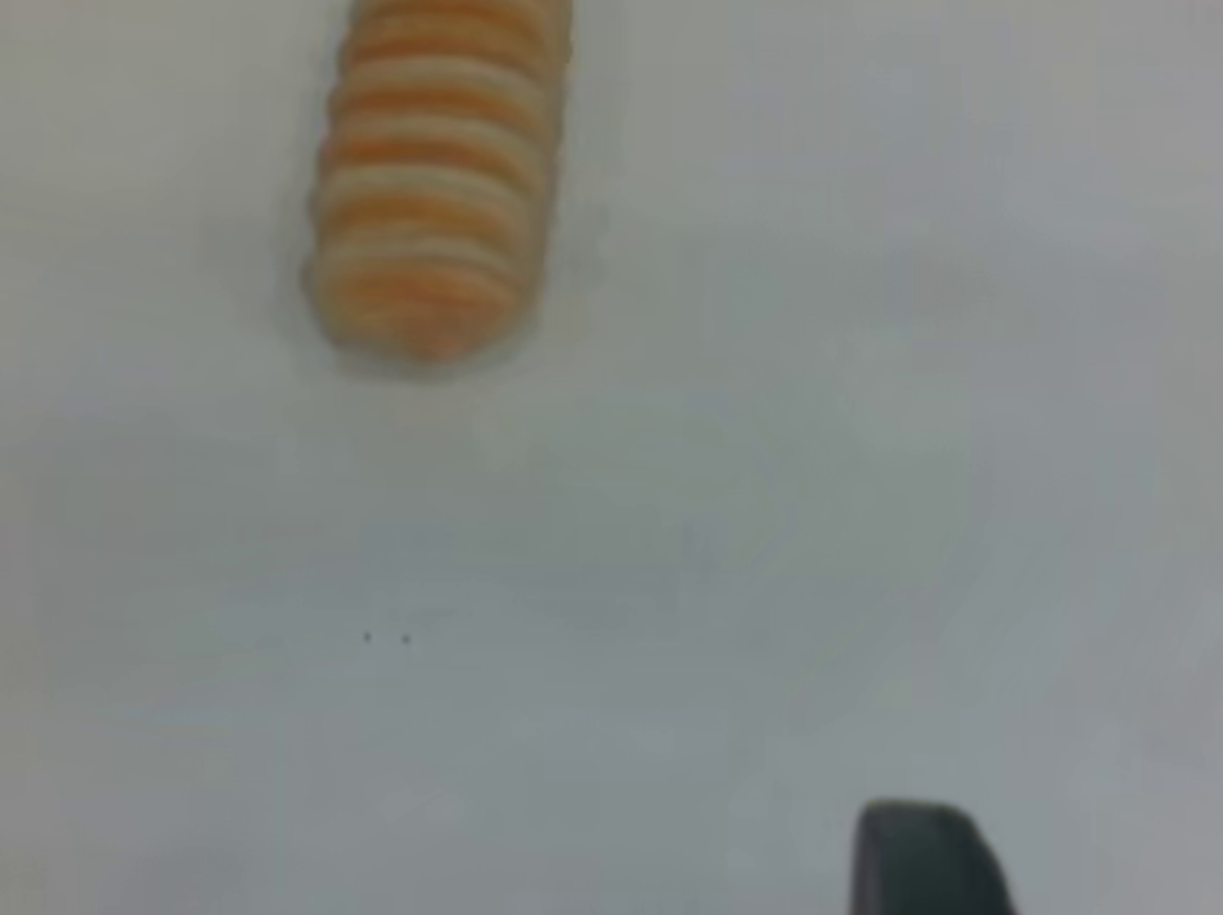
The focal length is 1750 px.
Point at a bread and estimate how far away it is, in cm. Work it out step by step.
Pixel: (441, 122)
Endpoints: (327, 108), (563, 146)
Size in pixels = √((563 - 327)² + (146 - 108)²) = 239 px
Actual size ≈ 6.5 cm
Depth = focal length × actual size / size in pixels = 1750 × 6.5 / 239 = 47.6 cm
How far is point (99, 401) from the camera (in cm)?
47.5
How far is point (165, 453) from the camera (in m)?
0.469
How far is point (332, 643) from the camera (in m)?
0.446
